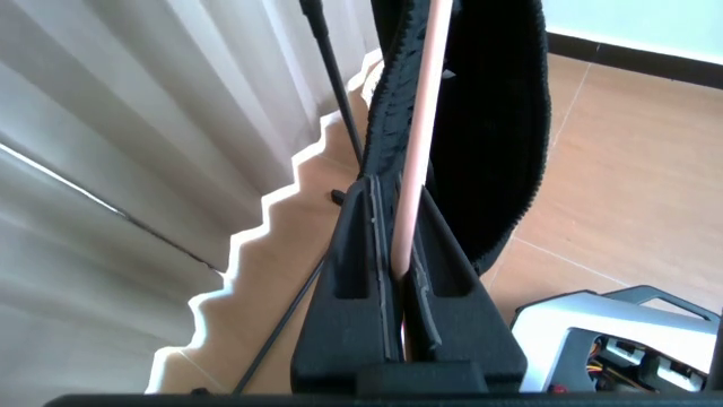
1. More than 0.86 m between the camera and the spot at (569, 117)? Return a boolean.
true
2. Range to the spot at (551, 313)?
I'd estimate 81.7 cm.
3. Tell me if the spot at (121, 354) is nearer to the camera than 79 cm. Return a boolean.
false
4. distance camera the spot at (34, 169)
Depth: 69.9 cm.
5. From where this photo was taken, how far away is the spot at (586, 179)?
120.9 cm from the camera.
